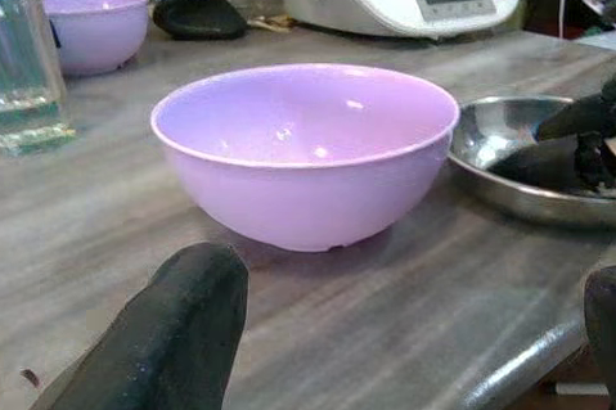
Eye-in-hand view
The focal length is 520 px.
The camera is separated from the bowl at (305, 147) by 30.5 cm.
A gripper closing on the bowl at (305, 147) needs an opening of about 11.6 cm.
